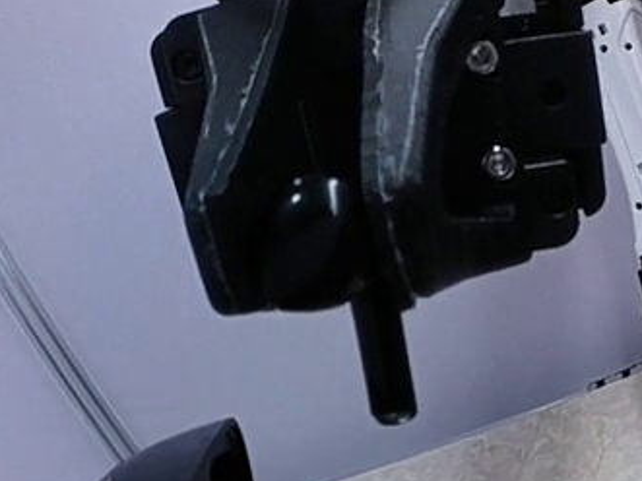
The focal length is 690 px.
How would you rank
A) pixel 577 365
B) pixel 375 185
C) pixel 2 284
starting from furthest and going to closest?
pixel 2 284
pixel 577 365
pixel 375 185

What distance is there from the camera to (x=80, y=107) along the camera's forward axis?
2.672 ft

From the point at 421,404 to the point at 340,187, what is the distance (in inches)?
29.48

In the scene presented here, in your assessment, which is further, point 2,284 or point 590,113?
point 2,284

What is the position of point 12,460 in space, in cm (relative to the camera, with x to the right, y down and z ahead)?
(-40.0, 27.4, 78.9)

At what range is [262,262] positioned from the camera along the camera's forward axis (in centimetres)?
8.3

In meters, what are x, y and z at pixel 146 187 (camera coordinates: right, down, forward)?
(-0.213, -0.067, 0.821)

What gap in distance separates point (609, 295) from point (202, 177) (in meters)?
0.687

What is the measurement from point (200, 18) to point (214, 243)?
0.071 m

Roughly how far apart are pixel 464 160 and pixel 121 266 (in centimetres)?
79.1

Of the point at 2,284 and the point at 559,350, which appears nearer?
the point at 559,350

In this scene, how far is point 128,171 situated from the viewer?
2.693 feet

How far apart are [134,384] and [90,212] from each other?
9.82 inches

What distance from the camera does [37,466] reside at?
32.27 inches

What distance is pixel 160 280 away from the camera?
854 mm

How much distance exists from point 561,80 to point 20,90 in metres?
0.838

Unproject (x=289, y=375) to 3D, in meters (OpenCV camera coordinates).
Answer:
(-0.039, 0.167, 0.838)

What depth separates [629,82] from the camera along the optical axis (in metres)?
0.433

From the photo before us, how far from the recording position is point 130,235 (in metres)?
0.848

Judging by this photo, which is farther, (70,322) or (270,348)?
(70,322)

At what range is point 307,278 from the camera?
80 millimetres

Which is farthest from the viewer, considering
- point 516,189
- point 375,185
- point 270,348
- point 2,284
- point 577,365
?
point 2,284

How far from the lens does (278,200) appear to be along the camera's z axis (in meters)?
0.085
